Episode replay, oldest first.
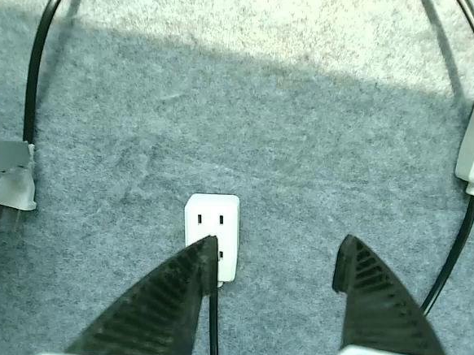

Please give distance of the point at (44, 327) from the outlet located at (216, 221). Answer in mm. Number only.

143

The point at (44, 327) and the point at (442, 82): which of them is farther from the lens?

point at (44, 327)

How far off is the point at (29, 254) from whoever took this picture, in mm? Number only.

236

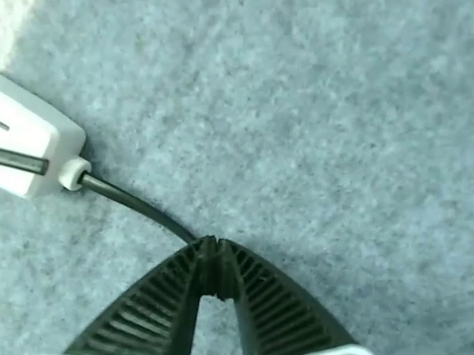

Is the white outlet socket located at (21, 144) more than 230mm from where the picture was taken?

No.

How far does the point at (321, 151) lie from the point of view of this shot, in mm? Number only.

120

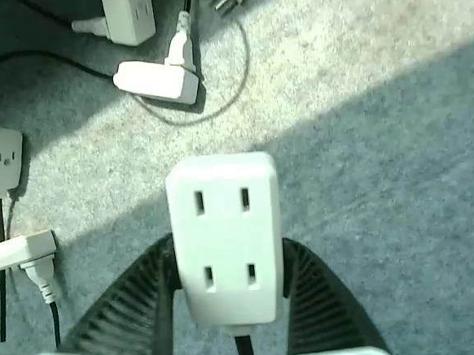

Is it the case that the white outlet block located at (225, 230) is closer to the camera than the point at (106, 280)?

Yes.

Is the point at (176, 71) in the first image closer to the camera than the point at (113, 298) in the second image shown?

No.

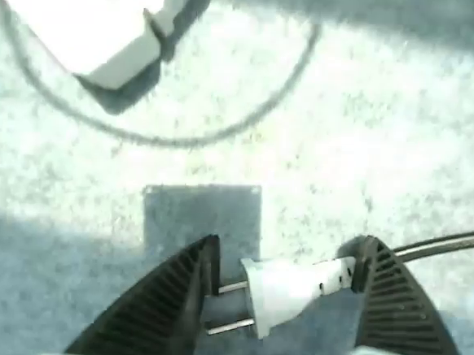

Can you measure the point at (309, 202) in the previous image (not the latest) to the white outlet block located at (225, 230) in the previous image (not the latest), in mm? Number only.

159

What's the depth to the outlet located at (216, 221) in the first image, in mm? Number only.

204

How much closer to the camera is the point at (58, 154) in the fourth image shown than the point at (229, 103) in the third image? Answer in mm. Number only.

151

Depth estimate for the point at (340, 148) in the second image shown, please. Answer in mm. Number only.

119

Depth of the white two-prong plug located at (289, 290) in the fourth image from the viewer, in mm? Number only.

119

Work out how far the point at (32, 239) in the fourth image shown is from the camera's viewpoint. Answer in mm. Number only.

117

